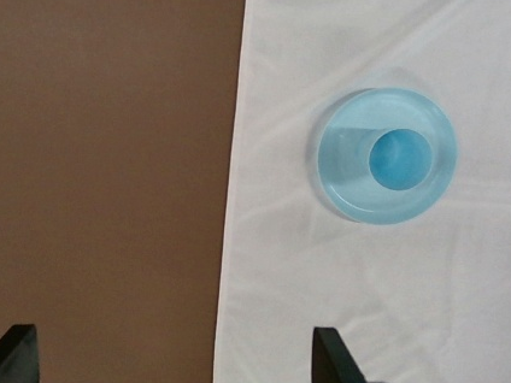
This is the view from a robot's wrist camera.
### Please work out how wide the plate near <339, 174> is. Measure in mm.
191 mm

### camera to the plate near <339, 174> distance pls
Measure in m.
0.635 m

